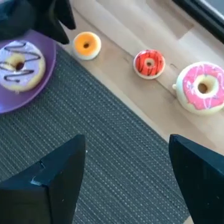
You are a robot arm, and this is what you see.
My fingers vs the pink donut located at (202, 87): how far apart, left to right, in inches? Best guess: 5.2 in to the right.
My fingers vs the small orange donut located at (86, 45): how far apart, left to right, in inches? Best guess: 2.2 in to the left.
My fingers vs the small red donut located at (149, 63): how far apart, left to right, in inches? Best guess: 2.0 in to the right.
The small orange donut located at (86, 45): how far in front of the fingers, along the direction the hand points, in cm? 26.9 cm forward.
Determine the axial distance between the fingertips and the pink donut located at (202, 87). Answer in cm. That'd be 22.0 cm.
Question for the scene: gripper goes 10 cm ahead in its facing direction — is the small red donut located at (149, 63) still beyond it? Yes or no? Yes.
